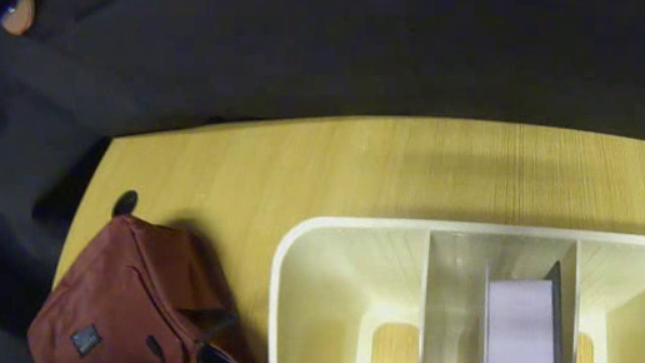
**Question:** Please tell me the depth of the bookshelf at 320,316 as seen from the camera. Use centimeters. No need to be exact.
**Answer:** Depth: 27 centimeters.

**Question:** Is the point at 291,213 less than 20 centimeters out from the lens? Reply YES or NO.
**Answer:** NO

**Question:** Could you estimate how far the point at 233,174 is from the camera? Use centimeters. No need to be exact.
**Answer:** About 51 centimeters.

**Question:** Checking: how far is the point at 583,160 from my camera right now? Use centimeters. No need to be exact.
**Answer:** Maybe 38 centimeters.

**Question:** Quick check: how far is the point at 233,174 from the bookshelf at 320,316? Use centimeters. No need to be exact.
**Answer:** About 29 centimeters, straight-line.

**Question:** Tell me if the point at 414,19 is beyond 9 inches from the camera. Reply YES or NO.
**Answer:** YES

